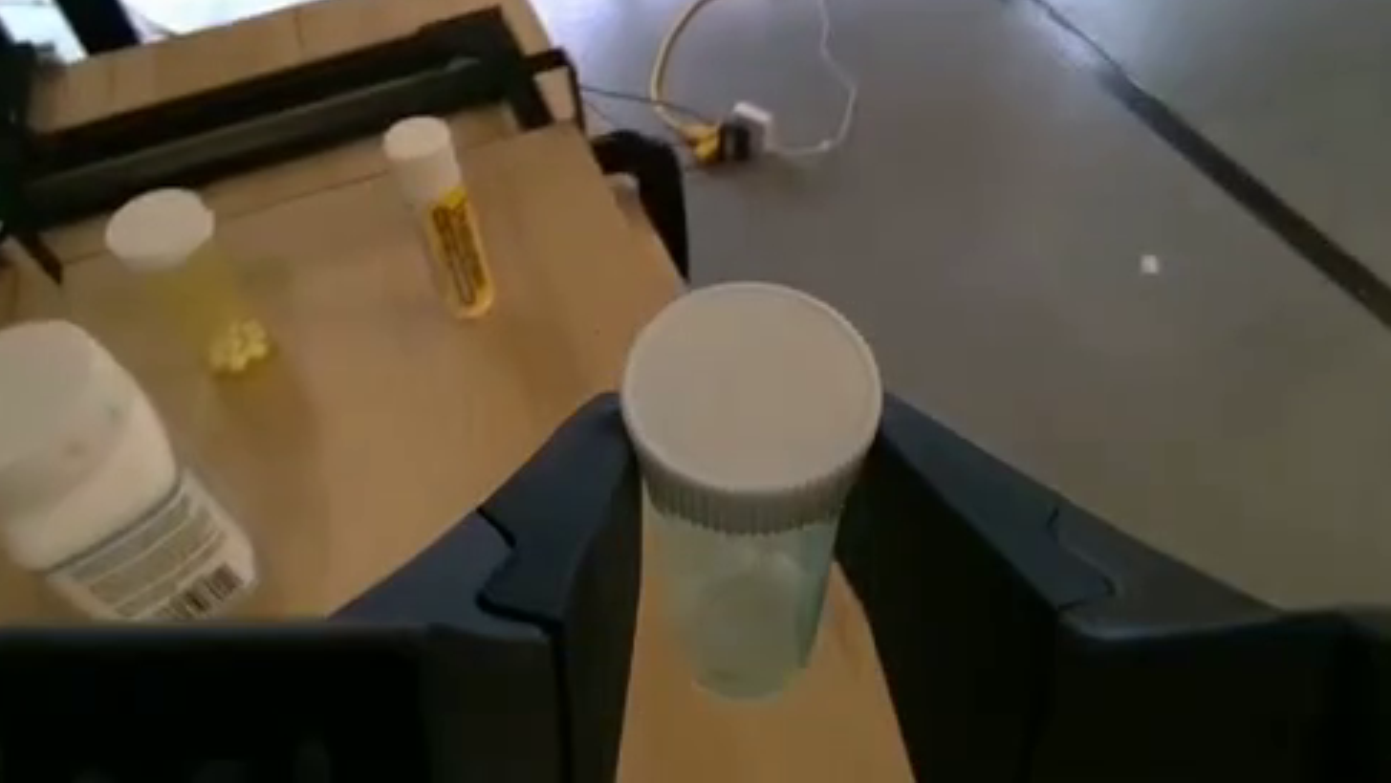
Operator: Numbering them 1 and 2 from the right in this photo, which gets number 1, the yellow-pill bottle at [420, 141] or the white cap at [749, 385]?
Robot: the white cap
Operator: Does reaching the white cap at [749, 385] with the camera take a longer move than reaching the yellow-pill bottle at [420, 141]?
Robot: no
Operator: If depth is the z coordinate along the optical axis, pointing away from the lens, is the depth of the white cap at [749, 385] lower than that of the yellow-pill bottle at [420, 141]?
Robot: yes
Operator: Which way should a wrist camera swing, right or left, to re-center its view from the yellow-pill bottle at [420, 141] to the white cap at [749, 385]?
Robot: right
